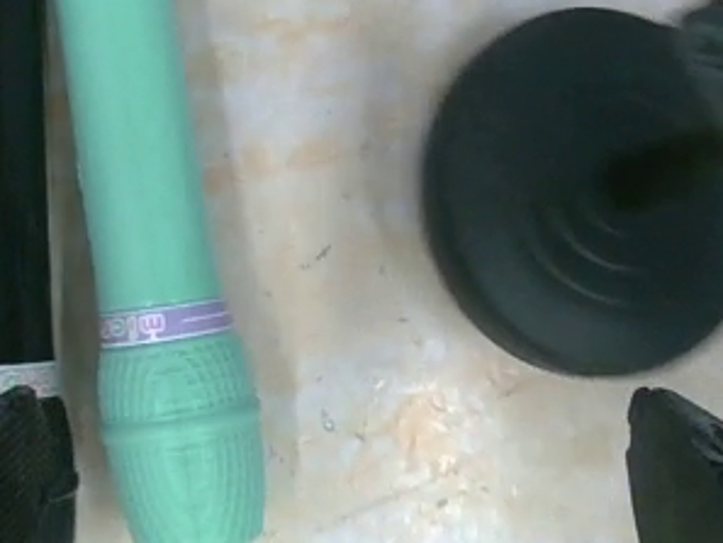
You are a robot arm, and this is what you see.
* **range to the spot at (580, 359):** 303mm
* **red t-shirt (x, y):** not in this picture
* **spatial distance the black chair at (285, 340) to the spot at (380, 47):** not in frame
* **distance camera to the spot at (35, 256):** 280mm
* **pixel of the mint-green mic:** (142, 208)
